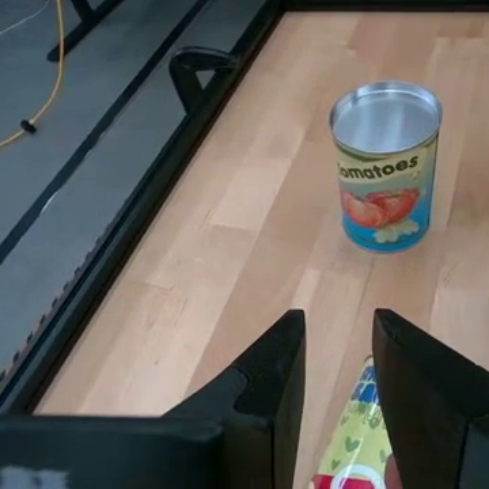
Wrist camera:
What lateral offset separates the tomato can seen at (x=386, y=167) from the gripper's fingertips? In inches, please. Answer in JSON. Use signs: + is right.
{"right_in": 1.7}
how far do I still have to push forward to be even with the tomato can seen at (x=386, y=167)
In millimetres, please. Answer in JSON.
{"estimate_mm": 164}
